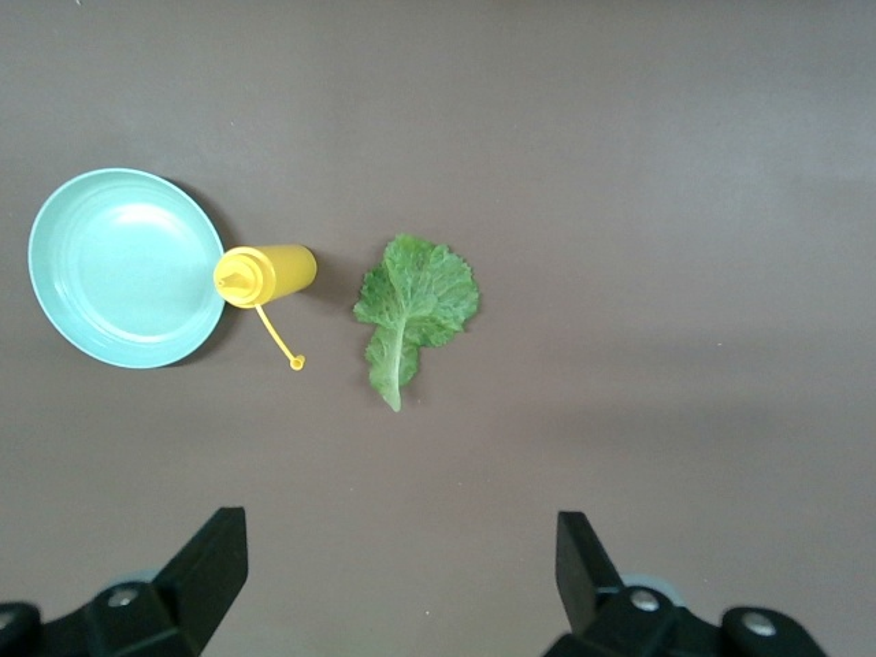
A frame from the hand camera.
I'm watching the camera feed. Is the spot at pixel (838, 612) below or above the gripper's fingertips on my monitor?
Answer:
below
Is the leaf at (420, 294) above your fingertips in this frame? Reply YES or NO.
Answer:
YES
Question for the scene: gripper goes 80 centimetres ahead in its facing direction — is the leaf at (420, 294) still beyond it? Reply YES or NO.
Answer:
NO
